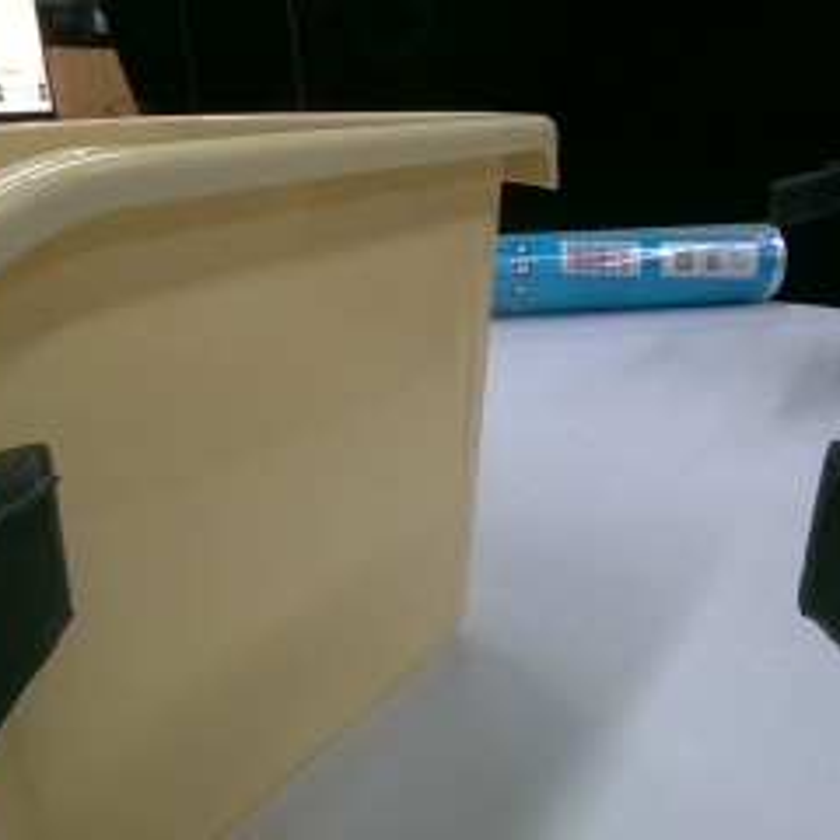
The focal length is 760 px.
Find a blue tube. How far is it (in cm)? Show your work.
Position in the image: (708, 264)
Endpoints: (638, 228), (641, 305)
Size in pixels = √((641 − 638)² + (305 − 228)²) = 77 px
Physical size ≈ 5.6 cm
Depth = focal length × physical size ÷ size in pixels = 760 × 5.6 ÷ 77 = 55.3 cm
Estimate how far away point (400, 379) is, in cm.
18.1
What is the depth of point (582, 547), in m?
0.287
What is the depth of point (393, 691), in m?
0.220
